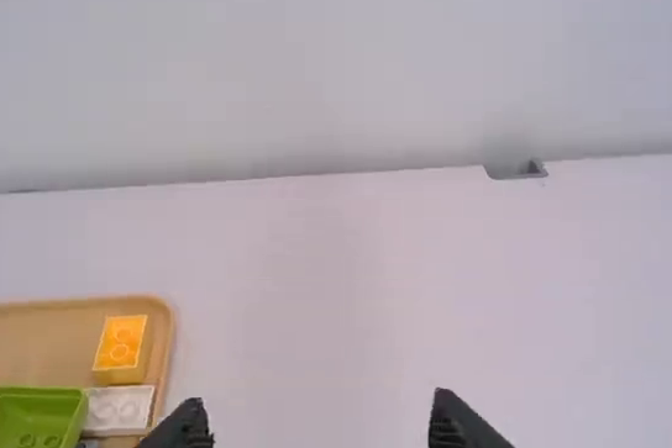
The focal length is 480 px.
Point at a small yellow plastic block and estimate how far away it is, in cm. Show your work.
Pixel: (122, 351)
Edge pixels: (121, 316), (121, 383)
Span in pixels = 383 - 316 = 67 px
Physical span ≈ 5.2 cm
Distance = focal length · physical span / span in pixels = 480 · 5.2 / 67 = 37.3 cm
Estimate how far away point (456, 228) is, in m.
0.478
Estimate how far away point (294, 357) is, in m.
0.373
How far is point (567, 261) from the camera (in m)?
0.442
